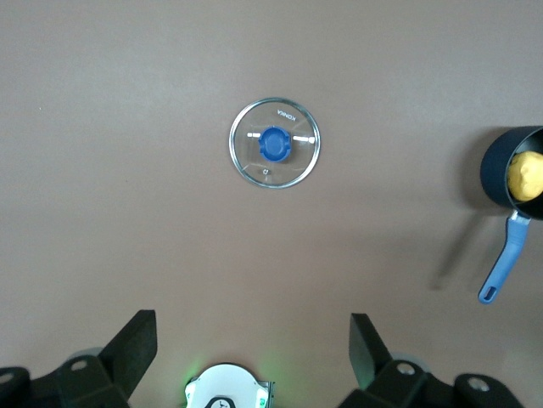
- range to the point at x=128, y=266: 69 cm
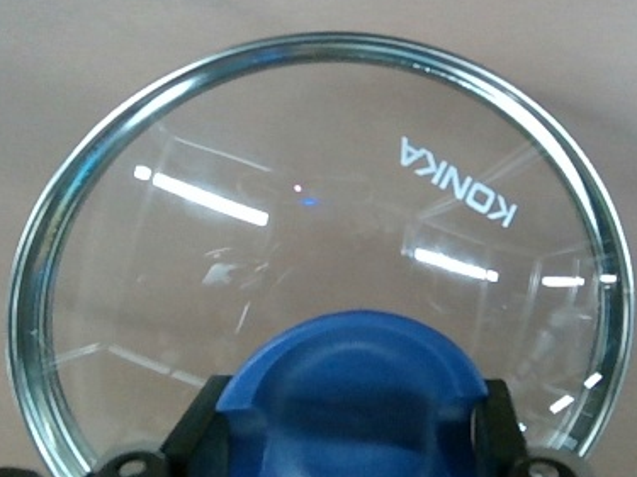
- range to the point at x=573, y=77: 30 cm
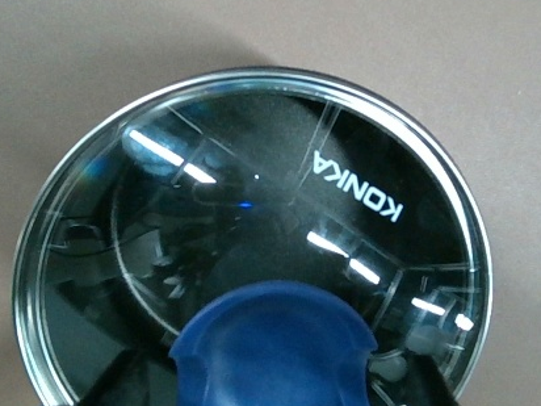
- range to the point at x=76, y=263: 22 cm
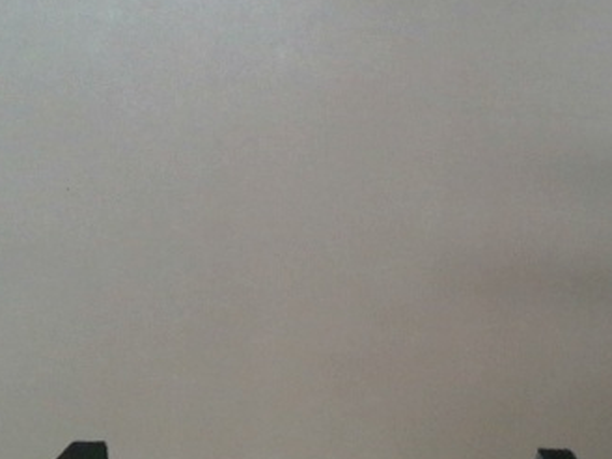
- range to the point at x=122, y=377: 70 cm
